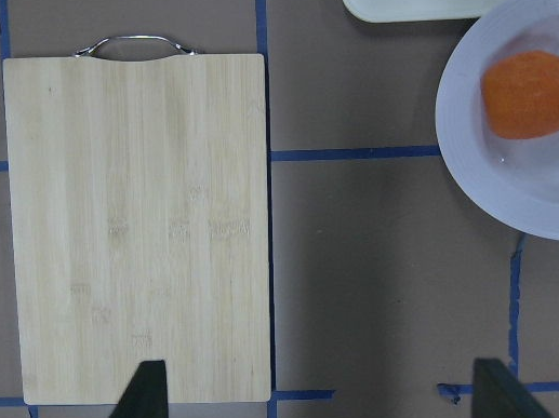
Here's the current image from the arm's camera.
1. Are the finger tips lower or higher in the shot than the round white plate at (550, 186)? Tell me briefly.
In the shot, the finger tips appear lower than the round white plate at (550, 186).
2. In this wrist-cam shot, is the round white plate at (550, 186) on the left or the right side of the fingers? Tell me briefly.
Looks like right.
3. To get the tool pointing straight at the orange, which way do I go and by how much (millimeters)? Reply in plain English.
Needs 201 mm right and 116 mm up to point at the orange.
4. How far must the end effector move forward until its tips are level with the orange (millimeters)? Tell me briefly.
Estimated 284 mm.
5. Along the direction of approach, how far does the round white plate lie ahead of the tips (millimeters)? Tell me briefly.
Around 319 mm forward.
